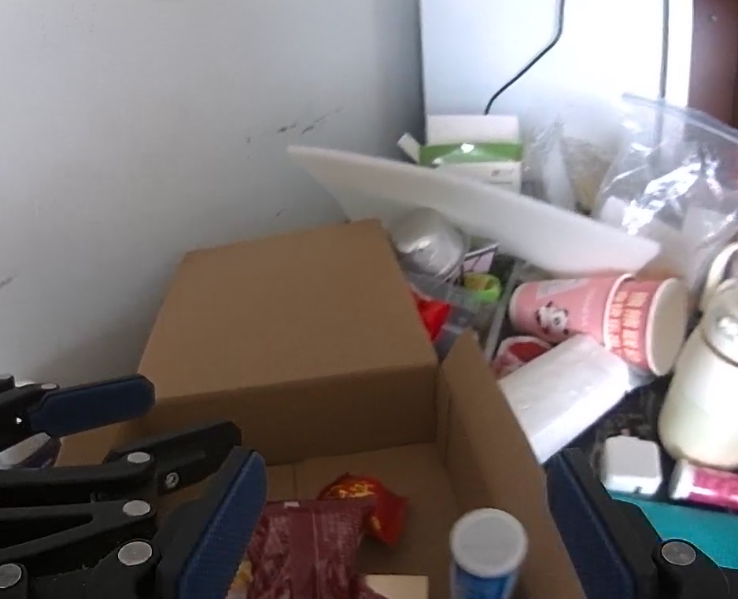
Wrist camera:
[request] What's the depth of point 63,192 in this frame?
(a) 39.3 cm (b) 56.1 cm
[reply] a
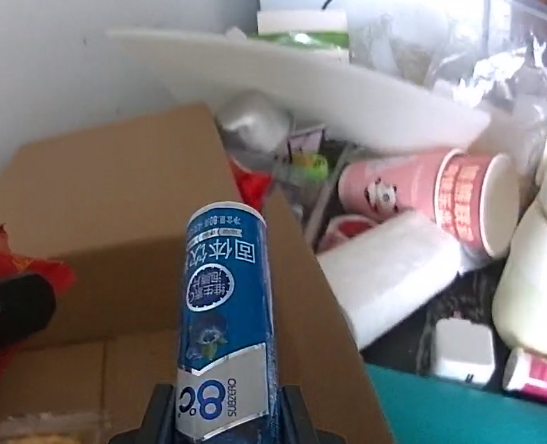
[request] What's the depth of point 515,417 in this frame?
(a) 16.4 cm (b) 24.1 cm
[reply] b
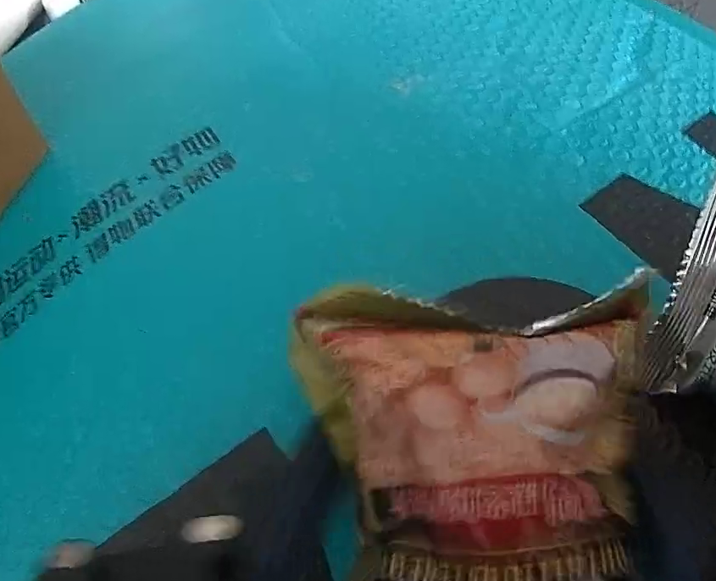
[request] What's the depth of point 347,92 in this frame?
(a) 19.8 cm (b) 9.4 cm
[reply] a
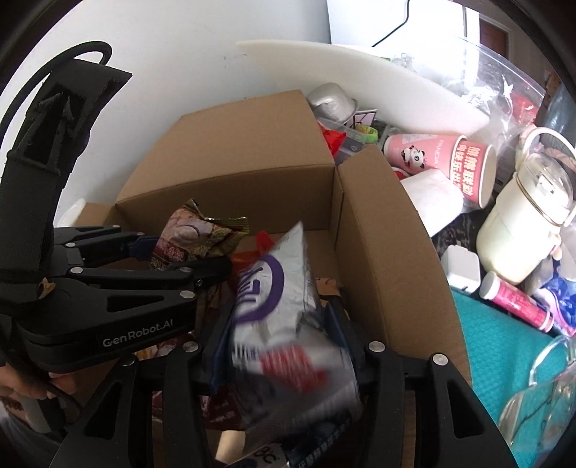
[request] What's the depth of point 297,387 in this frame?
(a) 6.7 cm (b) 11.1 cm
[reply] a
